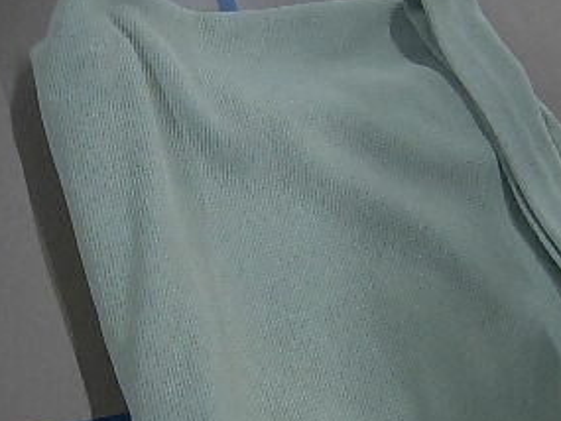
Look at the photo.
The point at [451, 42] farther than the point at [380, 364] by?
About 0.103 m further away.

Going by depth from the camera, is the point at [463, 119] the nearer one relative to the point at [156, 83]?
Nope

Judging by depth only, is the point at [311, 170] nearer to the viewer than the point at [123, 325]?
Nope

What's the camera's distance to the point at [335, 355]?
It's about 0.437 m away.

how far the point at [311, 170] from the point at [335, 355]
0.097 m or so.

